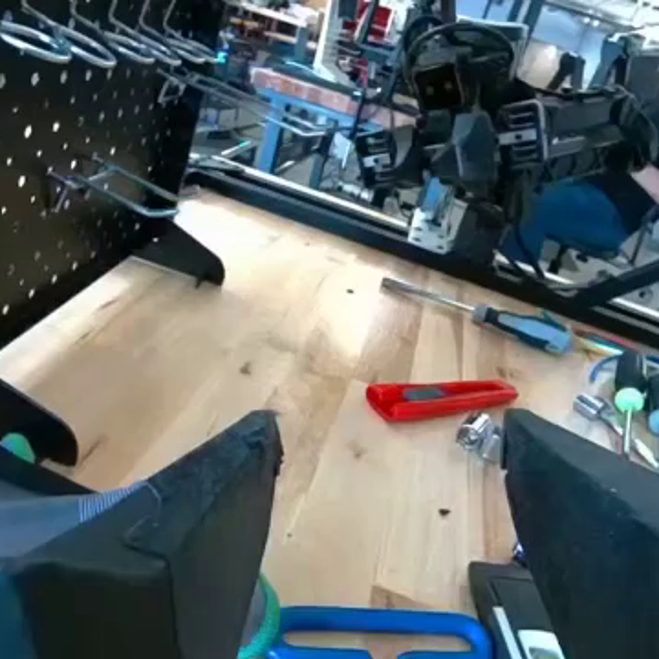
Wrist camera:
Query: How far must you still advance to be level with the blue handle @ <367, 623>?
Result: 10.0 cm
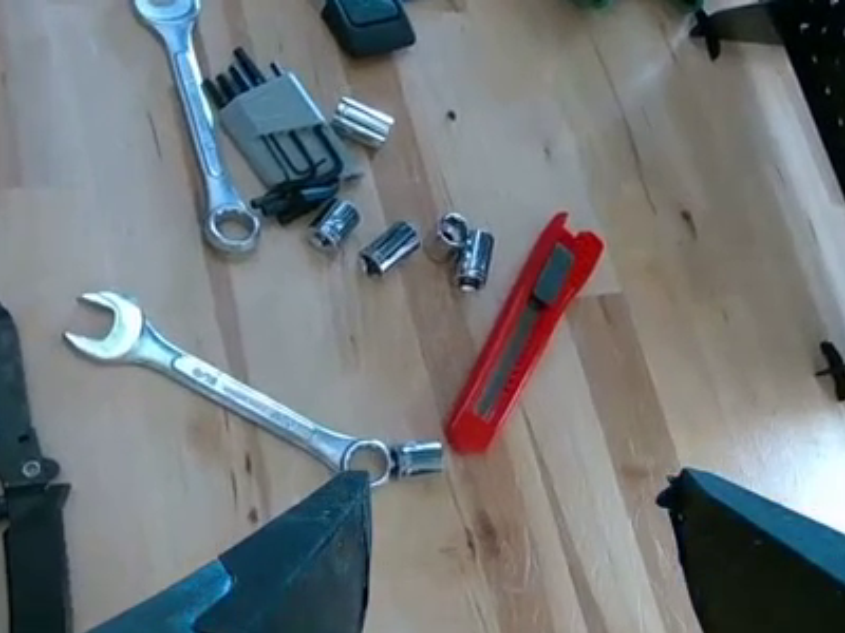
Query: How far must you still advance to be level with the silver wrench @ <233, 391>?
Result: 16.5 cm
